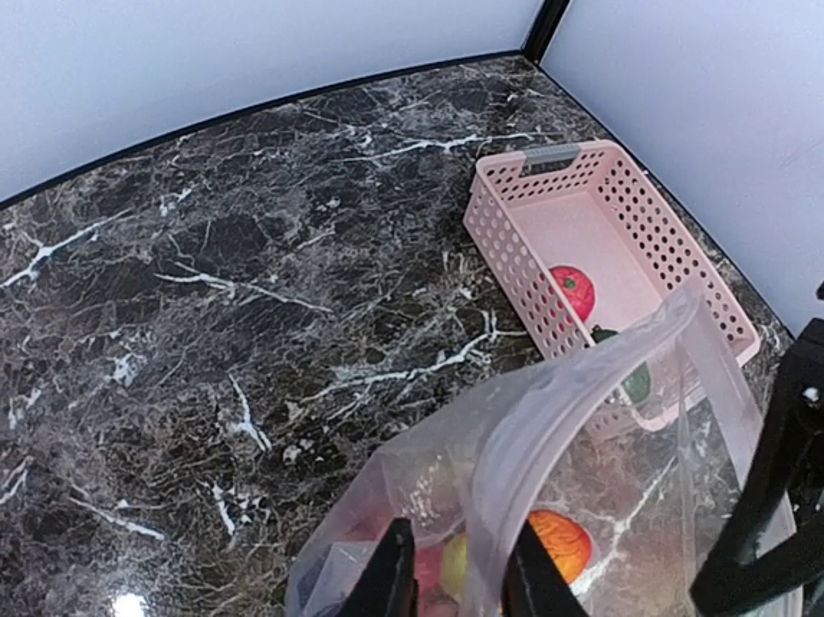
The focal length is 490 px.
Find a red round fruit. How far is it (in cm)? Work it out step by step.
Position in the image: (573, 279)
Endpoints: (563, 266), (591, 309)
Span in pixels = √((591 − 563)² + (309 − 266)²) = 51 px
True span ≈ 4.8 cm
Depth = focal length × true span / span in pixels = 490 × 4.8 / 51 = 46.1 cm
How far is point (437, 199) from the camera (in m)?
0.54
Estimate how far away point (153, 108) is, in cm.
47.3
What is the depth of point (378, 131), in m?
0.58
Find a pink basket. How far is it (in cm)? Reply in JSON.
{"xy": [577, 206], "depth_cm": 59.1}
